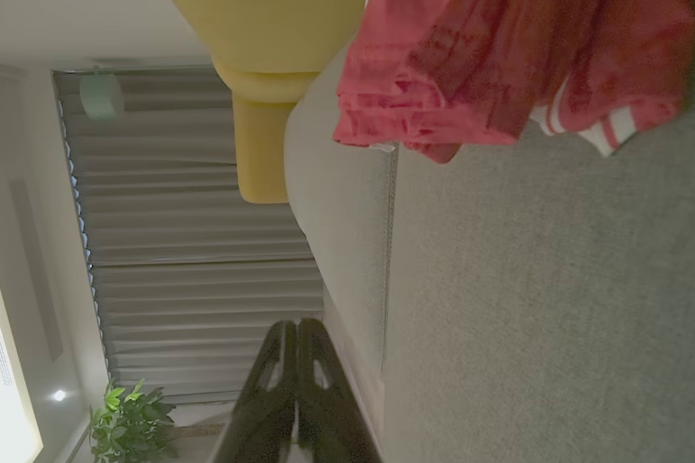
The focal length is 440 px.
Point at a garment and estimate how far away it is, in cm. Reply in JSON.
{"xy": [507, 36], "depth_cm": 11.9}
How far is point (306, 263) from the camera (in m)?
3.911
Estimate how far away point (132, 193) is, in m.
3.655
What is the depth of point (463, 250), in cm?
24.5
